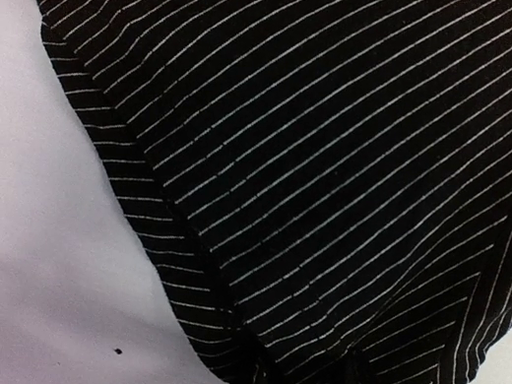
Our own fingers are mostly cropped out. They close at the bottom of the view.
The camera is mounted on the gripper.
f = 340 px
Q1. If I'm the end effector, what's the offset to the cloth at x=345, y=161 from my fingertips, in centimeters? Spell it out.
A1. Right by one centimetre; up by six centimetres; forward by one centimetre.

